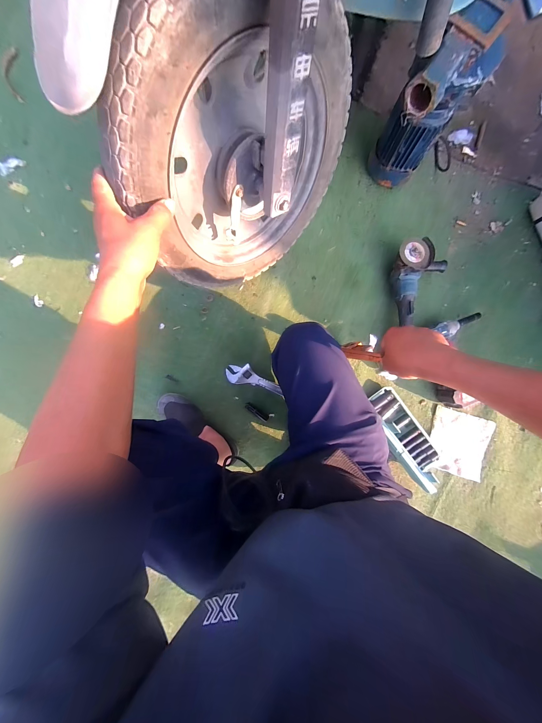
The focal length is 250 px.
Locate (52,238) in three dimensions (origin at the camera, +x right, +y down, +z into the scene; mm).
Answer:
(-650, -366, 744)

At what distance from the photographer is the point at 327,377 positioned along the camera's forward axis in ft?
1.687

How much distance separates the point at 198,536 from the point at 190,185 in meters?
0.548

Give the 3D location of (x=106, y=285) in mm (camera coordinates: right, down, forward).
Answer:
(-182, -84, 277)

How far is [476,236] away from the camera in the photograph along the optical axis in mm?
821

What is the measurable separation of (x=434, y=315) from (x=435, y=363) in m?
0.564

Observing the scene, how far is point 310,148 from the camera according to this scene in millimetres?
480

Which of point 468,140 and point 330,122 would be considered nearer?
point 330,122

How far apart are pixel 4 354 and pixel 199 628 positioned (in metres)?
1.002

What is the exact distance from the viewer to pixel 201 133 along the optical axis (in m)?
0.370

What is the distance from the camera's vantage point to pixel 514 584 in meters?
0.181

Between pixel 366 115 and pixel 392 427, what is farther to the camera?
pixel 366 115

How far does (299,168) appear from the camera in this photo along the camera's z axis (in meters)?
0.511

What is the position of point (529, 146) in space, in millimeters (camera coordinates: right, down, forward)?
(842, -700, 816)

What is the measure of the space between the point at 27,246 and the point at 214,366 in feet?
2.198

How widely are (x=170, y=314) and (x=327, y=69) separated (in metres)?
0.611

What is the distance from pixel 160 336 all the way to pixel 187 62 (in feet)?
1.931

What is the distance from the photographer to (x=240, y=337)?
2.492ft

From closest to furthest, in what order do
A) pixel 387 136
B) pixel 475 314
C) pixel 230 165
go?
pixel 230 165 → pixel 387 136 → pixel 475 314

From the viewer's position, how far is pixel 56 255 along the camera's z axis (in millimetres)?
747

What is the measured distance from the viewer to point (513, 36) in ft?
2.666

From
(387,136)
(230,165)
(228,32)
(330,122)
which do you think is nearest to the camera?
(228,32)

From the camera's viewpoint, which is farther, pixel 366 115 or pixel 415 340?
pixel 366 115
